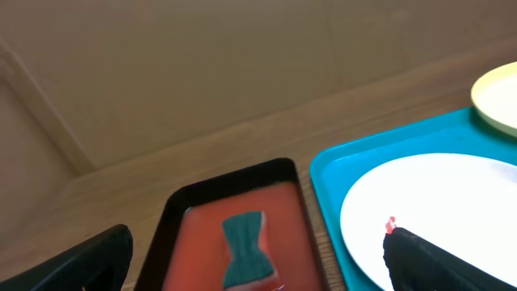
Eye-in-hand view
Along the approach direction, how far must the gripper still advance to reach the white plate at (446,192)? (in centimeters) Round it. Spell it out.
fifteen centimetres
How far across, left or right, is the tray at (456,132) from the jaws? (in centimeters) Round it. Spell it out.
twenty-seven centimetres to the right
Along the tool's pointing axis, how far past the tip is the tray at (456,132)? (in centimeters) Round it. Spell it out.
twenty-five centimetres
Side offset from my fingertips to the white plate at (446,192)? (in centimeters) Round it. Spell it out.
twenty centimetres to the right
